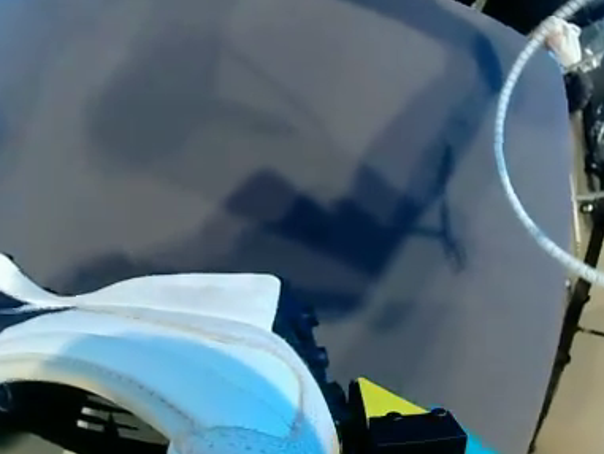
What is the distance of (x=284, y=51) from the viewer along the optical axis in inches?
15.35

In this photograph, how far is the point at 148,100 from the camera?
363 mm

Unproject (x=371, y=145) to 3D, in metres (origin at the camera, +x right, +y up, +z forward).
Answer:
(0.083, 0.100, 0.394)

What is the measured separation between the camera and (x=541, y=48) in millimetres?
466

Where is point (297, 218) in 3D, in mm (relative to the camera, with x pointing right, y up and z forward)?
(-5, 10, 375)

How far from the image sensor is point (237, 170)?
37.0 cm

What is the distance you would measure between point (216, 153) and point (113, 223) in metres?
0.145

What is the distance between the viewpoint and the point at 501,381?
1.299 feet

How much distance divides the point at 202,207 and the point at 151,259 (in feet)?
0.271

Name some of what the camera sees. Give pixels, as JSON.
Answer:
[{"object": "heel collar", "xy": [241, 418]}]

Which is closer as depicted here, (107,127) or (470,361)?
(107,127)

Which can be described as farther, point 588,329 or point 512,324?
point 588,329

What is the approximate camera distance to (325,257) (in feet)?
1.232

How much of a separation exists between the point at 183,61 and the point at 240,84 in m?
0.086

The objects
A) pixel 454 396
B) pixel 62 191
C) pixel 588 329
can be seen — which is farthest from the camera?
pixel 588 329

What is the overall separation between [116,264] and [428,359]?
39.9 centimetres

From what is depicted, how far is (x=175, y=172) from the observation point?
1.184 feet

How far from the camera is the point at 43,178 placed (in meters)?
0.336
